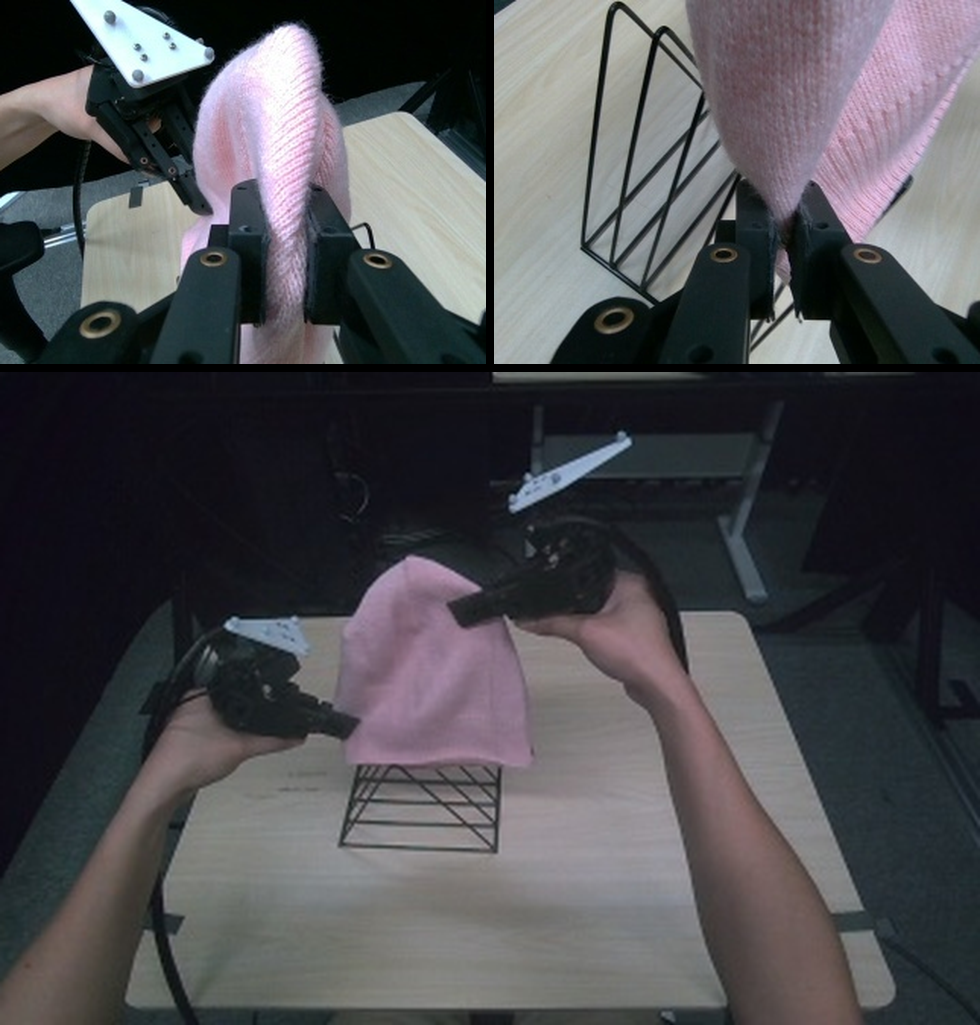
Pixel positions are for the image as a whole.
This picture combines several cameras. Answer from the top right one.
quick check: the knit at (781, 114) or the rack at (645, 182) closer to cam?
the knit
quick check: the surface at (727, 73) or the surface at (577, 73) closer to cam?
the surface at (727, 73)
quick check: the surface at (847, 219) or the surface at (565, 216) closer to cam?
the surface at (847, 219)
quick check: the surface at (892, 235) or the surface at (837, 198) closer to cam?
the surface at (837, 198)
